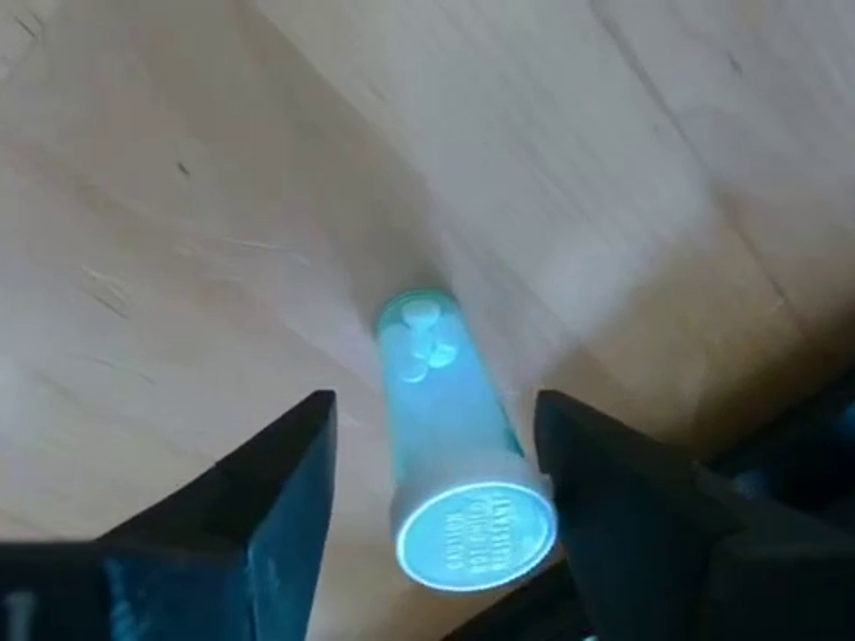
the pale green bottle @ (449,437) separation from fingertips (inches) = 0.3
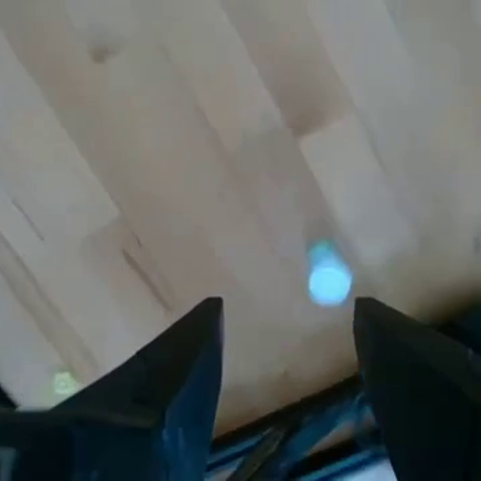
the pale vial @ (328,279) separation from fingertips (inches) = 7.0
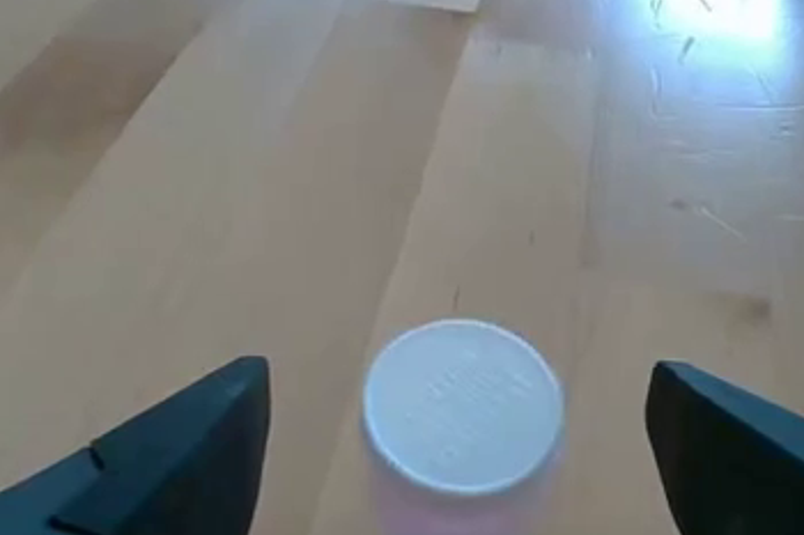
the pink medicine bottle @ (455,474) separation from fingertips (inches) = 0.8
